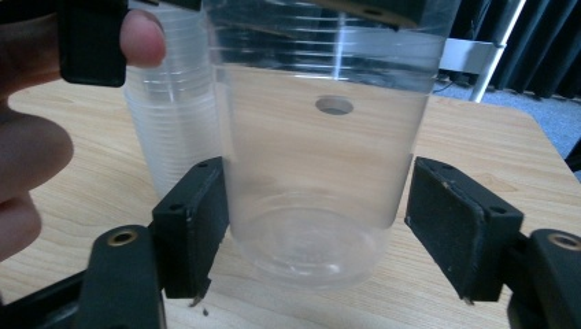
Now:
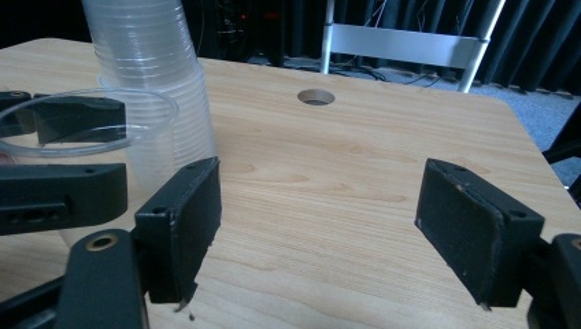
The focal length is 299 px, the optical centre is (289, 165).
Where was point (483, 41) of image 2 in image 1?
[499, 47]
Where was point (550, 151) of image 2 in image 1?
[568, 160]
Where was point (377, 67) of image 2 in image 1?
[388, 71]
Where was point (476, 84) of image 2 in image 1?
[489, 89]
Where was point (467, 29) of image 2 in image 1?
[483, 34]
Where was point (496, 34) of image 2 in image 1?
[513, 40]
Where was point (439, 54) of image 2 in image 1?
[452, 58]
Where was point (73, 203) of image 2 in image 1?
moved
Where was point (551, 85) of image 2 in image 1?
[568, 92]
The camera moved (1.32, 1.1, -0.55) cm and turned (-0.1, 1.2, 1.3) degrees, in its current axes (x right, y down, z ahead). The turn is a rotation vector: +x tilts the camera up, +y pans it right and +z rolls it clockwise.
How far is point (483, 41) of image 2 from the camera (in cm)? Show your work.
In image 1: (499, 47)
Lens distortion: small
Without the rotation = (499, 47) rotated by (0.1, -1.2, -1.3) degrees = (487, 43)
Parallax in x = 487 − 483 = 4 px, too small to triangulate
Depth ≈ 135.8 cm
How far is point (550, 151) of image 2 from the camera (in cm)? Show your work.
In image 1: (568, 160)
Lens distortion: small
Without the rotation = (568, 160) rotated by (0.1, -1.2, -1.3) degrees = (556, 153)
Parallax in x = 556 − 550 = 6 px, too small to triangulate
Depth ≈ 106.2 cm
